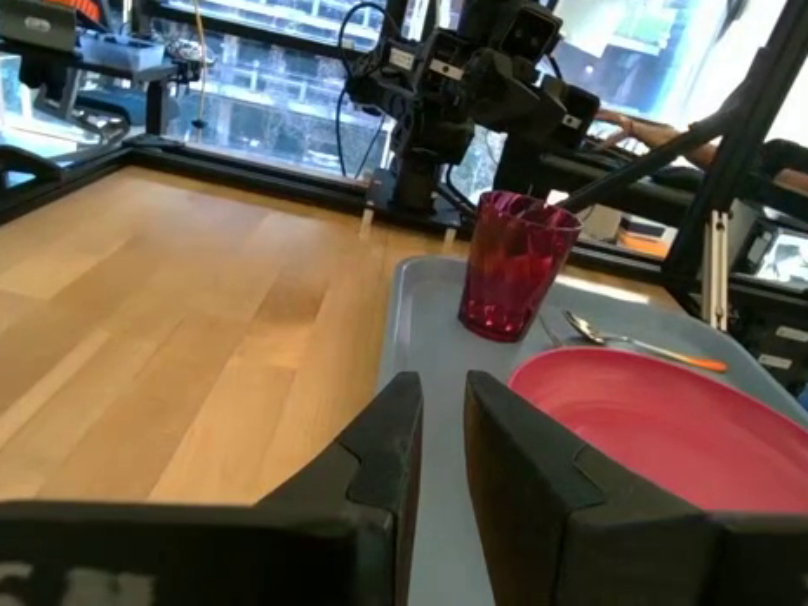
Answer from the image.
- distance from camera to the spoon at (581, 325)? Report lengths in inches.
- ~21.5 inches
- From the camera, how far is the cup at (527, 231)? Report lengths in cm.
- ~44.5 centimeters
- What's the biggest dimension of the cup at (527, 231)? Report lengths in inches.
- ~5.2 inches
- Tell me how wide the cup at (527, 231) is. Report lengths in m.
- ~0.074 meters
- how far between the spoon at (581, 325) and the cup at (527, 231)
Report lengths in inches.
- ~5.9 inches
